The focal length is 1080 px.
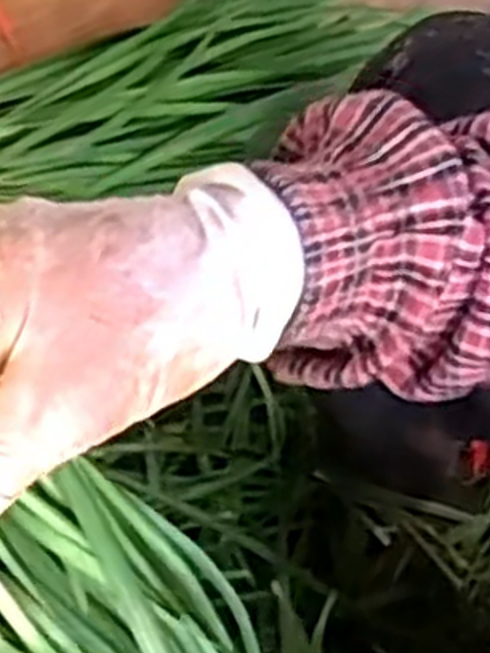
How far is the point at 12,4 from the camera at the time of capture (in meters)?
0.741

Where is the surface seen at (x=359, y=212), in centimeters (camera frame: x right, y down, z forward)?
(3.4, -3.4, 32.0)

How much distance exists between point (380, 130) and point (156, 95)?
36.6cm

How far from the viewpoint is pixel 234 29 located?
27.91 inches

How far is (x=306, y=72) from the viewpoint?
706 millimetres

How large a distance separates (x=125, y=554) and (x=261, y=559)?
343 millimetres

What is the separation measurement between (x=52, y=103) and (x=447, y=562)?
40.7 cm

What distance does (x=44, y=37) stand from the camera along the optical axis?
73.6 cm

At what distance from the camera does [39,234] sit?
296 millimetres

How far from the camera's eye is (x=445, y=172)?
324 millimetres

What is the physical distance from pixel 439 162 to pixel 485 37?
8.73 inches

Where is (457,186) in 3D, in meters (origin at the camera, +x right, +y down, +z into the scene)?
(0.063, -0.042, 0.322)

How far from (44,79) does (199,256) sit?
433mm

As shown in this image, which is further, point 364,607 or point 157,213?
point 364,607

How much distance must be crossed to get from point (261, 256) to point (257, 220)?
1.2 cm

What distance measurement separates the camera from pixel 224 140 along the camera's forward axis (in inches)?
27.18

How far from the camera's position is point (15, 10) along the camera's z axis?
0.739 metres

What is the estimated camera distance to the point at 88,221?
305 millimetres

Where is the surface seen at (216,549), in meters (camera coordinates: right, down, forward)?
(-0.018, 0.142, 0.690)
